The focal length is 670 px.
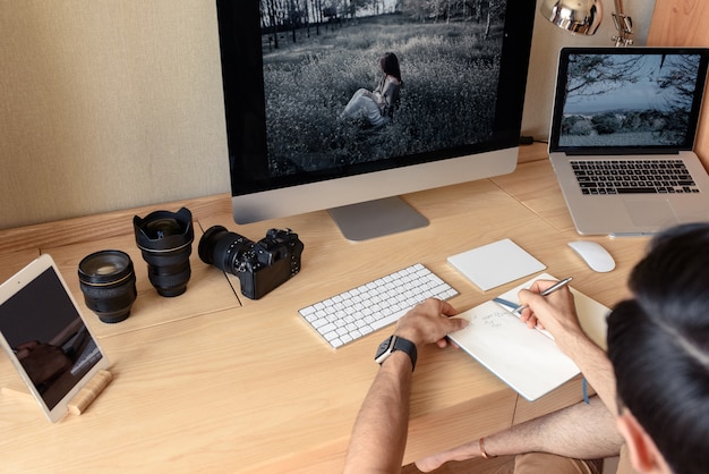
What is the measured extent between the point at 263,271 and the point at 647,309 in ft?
2.23

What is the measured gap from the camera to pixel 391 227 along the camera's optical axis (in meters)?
1.37

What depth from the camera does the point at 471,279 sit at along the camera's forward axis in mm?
1223

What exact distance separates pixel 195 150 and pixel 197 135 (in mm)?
32

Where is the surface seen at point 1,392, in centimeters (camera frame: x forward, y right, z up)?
(95, -50, -22)

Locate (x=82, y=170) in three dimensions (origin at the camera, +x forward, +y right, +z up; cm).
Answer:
(129, -52, 13)

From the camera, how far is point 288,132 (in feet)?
3.90

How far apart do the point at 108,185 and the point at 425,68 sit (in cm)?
66

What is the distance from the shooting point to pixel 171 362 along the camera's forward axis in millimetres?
1018

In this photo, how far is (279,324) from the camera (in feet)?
3.62

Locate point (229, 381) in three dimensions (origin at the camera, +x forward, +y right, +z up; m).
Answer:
(0.98, -0.18, -0.21)

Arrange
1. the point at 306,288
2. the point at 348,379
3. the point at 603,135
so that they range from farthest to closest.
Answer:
the point at 603,135
the point at 306,288
the point at 348,379

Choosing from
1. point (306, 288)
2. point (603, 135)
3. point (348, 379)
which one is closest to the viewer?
point (348, 379)

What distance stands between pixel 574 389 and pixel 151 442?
2.09 feet

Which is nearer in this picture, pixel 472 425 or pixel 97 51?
pixel 472 425

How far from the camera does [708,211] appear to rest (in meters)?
1.44

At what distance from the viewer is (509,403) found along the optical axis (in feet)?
3.34

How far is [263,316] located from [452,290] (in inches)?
13.2

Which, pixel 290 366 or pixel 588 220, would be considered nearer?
pixel 290 366

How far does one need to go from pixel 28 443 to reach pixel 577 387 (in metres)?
0.79

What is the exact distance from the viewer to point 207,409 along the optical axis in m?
0.93

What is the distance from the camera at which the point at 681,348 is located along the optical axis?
58 centimetres

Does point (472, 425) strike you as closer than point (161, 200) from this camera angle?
Yes
